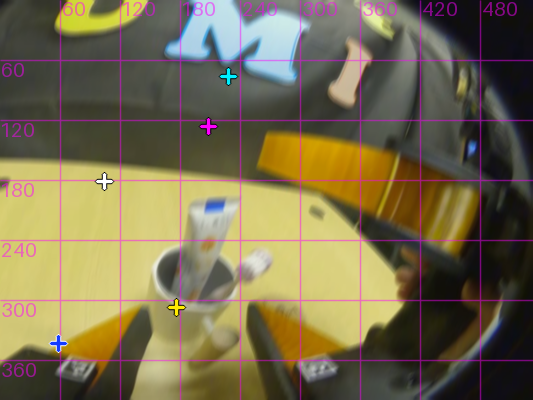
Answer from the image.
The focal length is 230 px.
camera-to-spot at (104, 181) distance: 44.9 cm.
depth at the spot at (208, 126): 63.1 cm.
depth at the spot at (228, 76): 56.5 cm.
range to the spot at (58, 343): 11.4 cm.
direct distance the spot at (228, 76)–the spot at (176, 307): 66.3 cm.
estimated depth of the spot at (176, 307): 16.4 cm.
